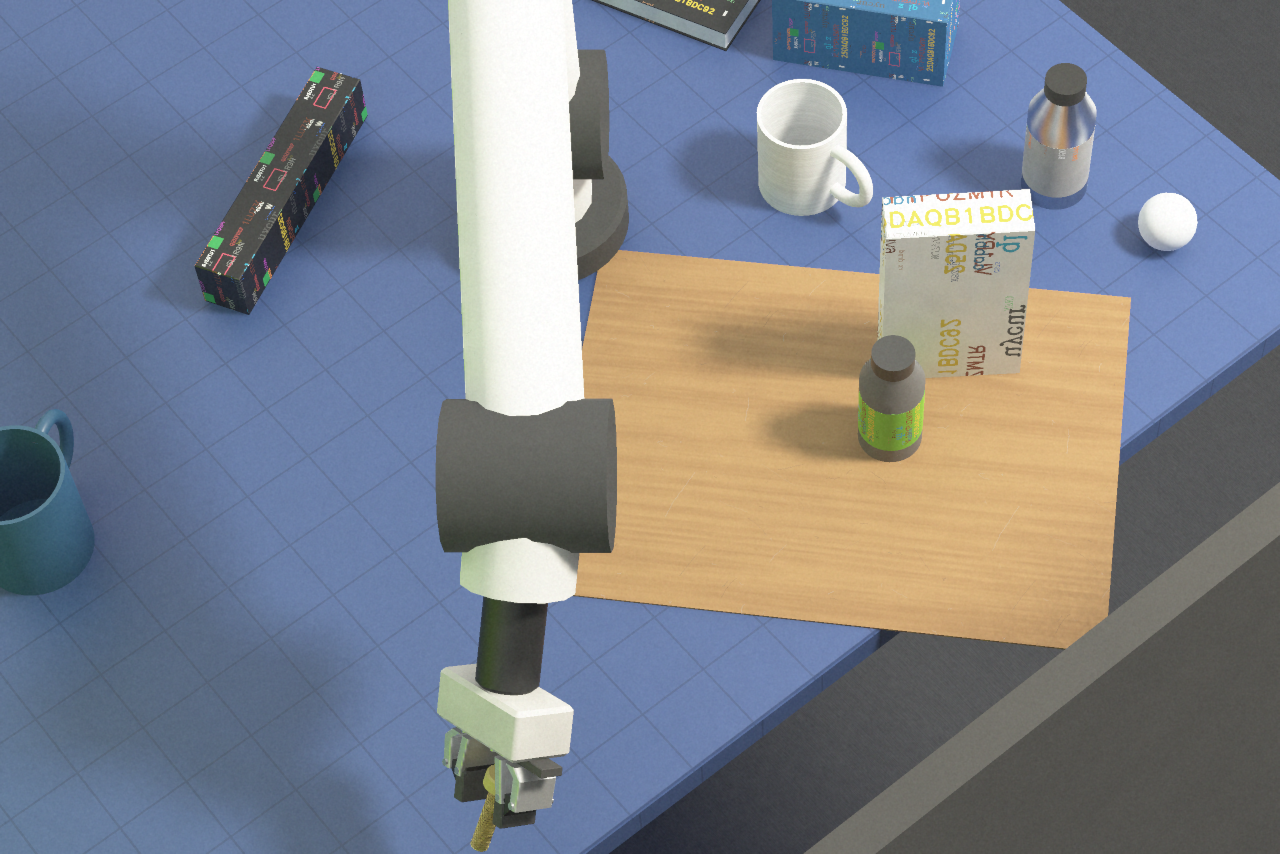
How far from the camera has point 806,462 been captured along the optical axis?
6.569 feet

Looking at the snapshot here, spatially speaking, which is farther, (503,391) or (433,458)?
(433,458)

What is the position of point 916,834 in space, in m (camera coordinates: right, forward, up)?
(0.121, 1.235, -0.178)

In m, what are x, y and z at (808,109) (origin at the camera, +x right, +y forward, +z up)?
(0.126, 2.118, 0.238)

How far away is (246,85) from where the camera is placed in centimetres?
222.3

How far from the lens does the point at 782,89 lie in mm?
2094

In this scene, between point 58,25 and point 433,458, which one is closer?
point 433,458

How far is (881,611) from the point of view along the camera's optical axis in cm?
193.3

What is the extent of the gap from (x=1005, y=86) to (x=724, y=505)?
436 millimetres

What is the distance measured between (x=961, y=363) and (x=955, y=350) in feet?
0.06

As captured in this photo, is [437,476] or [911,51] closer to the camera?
[437,476]

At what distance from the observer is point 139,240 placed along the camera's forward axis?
214.4 centimetres

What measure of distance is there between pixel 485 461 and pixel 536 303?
104 mm

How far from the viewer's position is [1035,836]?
135.6 cm

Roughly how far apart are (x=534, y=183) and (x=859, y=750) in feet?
4.35

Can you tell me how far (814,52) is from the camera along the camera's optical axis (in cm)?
218.9

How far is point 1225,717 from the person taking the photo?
1.44m
